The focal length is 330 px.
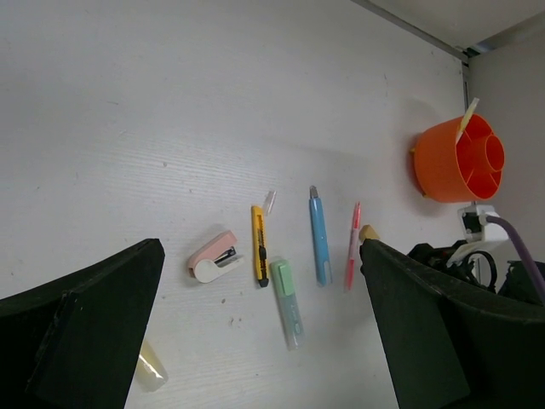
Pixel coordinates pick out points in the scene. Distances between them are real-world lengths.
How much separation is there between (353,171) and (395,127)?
144mm

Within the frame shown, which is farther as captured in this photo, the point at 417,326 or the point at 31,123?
the point at 31,123

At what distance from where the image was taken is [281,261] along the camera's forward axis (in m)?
0.433

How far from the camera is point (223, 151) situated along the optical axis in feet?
1.362

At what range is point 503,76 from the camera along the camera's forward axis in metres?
0.756

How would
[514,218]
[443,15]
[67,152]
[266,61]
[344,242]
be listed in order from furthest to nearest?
[514,218], [443,15], [344,242], [266,61], [67,152]

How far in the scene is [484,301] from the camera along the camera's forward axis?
78 millimetres

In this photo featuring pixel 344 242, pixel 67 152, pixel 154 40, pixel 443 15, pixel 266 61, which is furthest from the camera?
pixel 443 15

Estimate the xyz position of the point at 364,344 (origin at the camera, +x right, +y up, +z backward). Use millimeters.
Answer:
(136, -207, -506)

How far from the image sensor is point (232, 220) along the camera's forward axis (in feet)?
1.350

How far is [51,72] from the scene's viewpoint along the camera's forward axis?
0.325 metres

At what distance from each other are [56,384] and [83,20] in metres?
0.387

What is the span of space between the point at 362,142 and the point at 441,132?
13.8cm

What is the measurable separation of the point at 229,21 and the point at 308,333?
0.432 metres

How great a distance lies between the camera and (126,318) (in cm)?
11.5

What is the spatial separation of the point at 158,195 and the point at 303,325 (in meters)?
0.256

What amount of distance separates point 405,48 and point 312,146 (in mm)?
329

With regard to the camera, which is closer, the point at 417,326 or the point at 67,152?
the point at 417,326

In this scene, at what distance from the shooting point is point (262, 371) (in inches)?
16.28

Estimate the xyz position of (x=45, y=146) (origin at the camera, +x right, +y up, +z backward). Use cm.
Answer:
(-22.0, 6.1, -31.7)

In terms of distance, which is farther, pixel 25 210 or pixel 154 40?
pixel 154 40

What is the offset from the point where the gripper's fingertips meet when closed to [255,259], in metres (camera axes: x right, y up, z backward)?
(-0.019, -0.047, -0.273)

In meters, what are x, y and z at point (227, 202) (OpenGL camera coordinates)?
(-0.058, 0.009, -0.411)

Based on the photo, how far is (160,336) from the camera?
354mm

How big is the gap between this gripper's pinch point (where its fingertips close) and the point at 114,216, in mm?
251

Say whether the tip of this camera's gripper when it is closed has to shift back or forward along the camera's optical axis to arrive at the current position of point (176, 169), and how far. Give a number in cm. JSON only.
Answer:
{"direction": "forward", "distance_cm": 23.2}

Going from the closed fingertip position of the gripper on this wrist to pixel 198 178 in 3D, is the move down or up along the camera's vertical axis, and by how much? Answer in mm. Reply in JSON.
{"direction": "up", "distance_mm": 53}
